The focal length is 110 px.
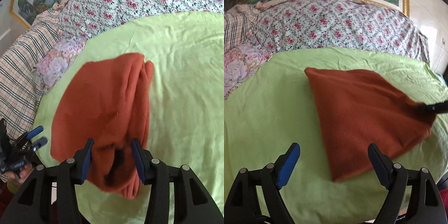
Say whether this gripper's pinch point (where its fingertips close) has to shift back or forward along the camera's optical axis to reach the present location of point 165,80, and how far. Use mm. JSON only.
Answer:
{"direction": "forward", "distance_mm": 81}

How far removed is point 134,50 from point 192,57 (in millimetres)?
202

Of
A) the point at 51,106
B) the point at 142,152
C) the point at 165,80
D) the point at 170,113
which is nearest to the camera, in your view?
the point at 142,152

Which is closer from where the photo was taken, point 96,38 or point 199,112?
point 199,112

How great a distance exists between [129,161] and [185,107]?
0.126 m

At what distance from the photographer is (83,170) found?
0.226 ft

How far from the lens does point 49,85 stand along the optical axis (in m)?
0.605

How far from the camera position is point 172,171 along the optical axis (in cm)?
6.2

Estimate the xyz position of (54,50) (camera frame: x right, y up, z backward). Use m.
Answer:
(-0.404, 0.431, -0.567)

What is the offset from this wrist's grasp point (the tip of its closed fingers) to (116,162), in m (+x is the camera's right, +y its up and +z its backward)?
(0.006, -0.029, -0.002)

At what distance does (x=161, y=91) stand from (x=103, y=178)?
0.636 ft

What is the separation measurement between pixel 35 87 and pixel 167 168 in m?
0.779

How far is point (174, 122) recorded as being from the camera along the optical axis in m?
0.150

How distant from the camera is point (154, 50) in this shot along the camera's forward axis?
274 mm

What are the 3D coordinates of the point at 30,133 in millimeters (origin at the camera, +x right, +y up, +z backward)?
(-218, -57, -216)

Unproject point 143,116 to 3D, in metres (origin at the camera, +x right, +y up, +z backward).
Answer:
(0.045, -0.007, -0.148)

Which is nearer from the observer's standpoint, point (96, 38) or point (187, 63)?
point (187, 63)

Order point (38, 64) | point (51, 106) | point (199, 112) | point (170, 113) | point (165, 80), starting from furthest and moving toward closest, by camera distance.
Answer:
point (38, 64) > point (51, 106) > point (165, 80) > point (170, 113) > point (199, 112)

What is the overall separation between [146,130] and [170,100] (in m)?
0.084

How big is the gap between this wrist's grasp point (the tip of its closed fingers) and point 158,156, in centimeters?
7.6

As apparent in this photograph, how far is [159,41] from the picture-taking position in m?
0.275

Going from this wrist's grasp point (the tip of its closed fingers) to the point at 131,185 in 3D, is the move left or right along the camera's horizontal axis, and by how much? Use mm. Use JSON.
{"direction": "right", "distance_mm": 24}

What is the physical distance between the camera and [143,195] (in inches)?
4.53

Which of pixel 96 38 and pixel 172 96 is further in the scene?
pixel 96 38

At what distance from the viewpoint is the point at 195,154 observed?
0.330ft

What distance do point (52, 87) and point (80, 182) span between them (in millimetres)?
678

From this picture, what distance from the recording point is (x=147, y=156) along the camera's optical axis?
0.082 m
